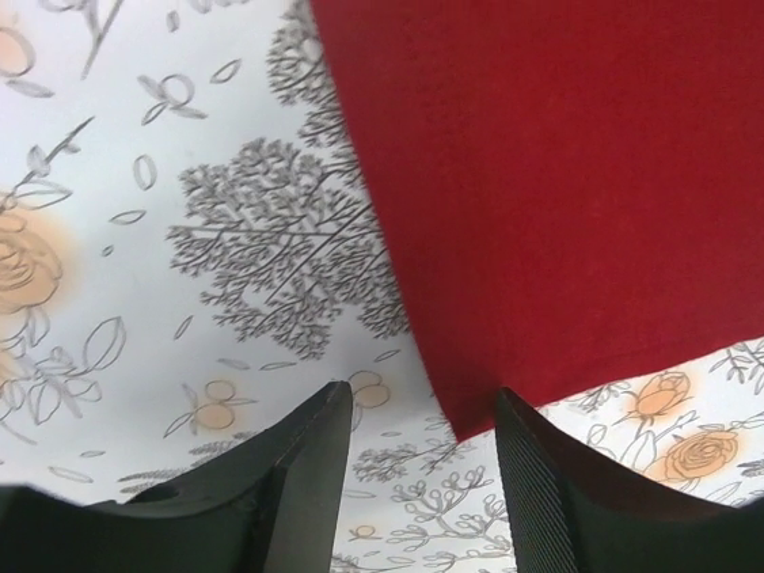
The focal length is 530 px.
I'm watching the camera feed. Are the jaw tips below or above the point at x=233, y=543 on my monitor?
above
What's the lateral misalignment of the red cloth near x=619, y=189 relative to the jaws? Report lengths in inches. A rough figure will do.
right: 2 inches
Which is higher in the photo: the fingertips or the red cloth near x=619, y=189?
the red cloth near x=619, y=189
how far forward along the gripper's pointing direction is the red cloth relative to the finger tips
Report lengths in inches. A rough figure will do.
1 inch
